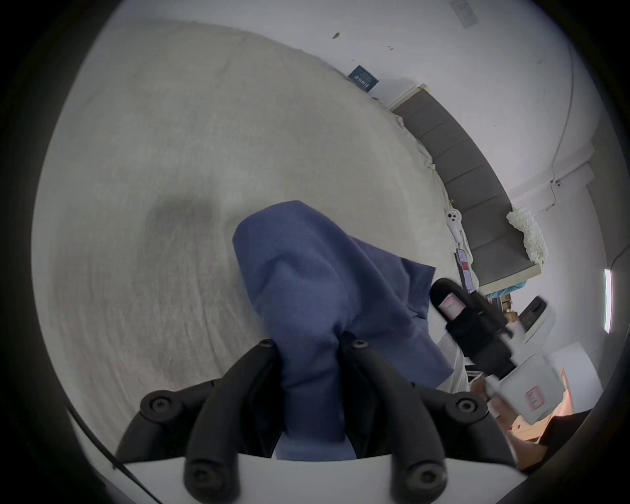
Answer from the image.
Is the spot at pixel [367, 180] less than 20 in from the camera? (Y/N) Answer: Y
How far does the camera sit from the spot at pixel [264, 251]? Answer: ~104 mm
